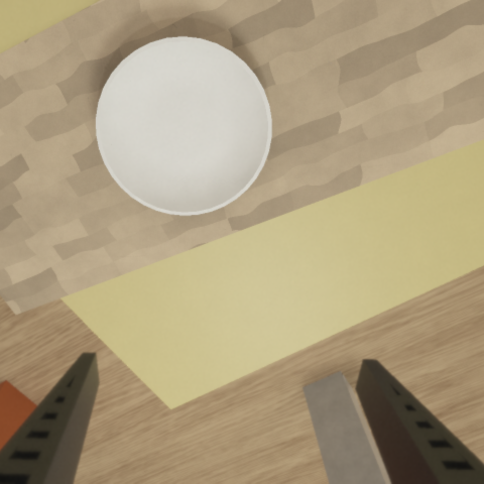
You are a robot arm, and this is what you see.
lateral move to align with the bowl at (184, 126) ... left by 22mm
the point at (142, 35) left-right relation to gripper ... left
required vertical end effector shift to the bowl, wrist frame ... up by 23mm
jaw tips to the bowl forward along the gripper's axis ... 258mm
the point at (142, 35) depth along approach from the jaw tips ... 260mm
